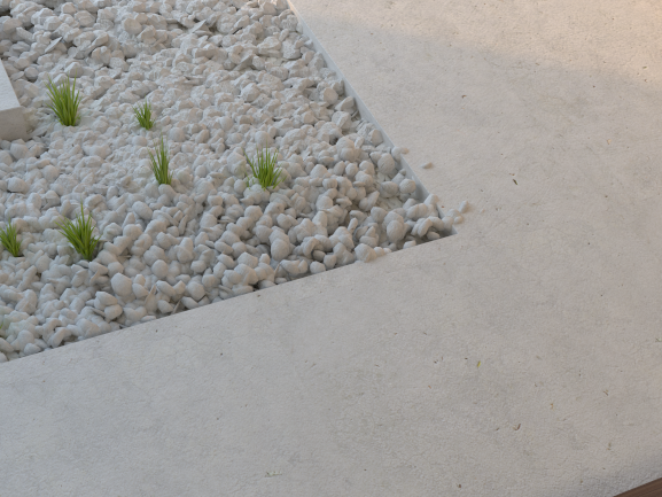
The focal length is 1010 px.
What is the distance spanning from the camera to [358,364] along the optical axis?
2.09 metres

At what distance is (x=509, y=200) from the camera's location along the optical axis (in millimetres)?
2481

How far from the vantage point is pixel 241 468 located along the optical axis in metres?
1.89

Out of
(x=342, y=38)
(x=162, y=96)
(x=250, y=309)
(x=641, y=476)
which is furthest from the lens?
(x=342, y=38)

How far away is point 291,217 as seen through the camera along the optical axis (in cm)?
236

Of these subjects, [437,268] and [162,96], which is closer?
[437,268]

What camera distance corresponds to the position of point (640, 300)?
89.6 inches

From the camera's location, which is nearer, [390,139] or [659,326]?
[659,326]

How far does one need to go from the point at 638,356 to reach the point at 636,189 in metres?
0.54

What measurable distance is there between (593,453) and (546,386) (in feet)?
0.59

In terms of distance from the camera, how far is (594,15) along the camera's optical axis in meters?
3.07

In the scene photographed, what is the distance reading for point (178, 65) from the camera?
9.16ft

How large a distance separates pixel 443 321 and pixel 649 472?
53 cm

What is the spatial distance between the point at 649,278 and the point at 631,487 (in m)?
0.58

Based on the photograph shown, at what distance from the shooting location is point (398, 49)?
114 inches

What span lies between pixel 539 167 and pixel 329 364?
84 cm

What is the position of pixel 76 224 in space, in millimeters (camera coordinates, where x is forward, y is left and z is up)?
(2320, 576, 52)

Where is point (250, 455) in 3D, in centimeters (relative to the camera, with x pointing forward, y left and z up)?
(191, 15, -39)

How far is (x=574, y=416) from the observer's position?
2.03m

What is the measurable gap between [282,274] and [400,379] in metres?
0.41

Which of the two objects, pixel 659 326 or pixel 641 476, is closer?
pixel 641 476

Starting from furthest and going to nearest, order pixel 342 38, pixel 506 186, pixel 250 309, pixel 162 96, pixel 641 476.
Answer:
1. pixel 342 38
2. pixel 162 96
3. pixel 506 186
4. pixel 250 309
5. pixel 641 476

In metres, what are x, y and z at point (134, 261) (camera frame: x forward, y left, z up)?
(2.27, 0.44, -0.03)
